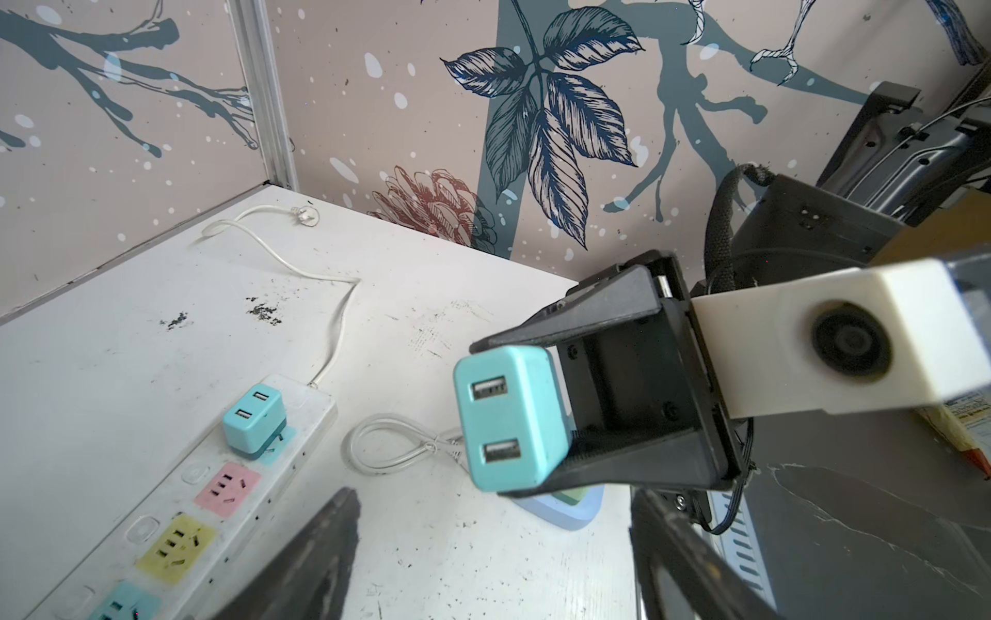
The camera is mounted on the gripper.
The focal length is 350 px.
### In image coordinates, must the teal plug located at (511, 407) move up or down to reach the power strip located at (153, 569)?
Down.

### The teal plug located at (511, 407) is the goal; which way does the power strip located at (153, 569) move relative to the camera: farther or closer?
Closer.

### Which side of the image should the power strip located at (153, 569) move toward to become horizontally centred?
Right.

### The teal plug located at (511, 407) is fixed in place; which horizontal direction should the power strip located at (153, 569) be shifted to reach it?
Right.

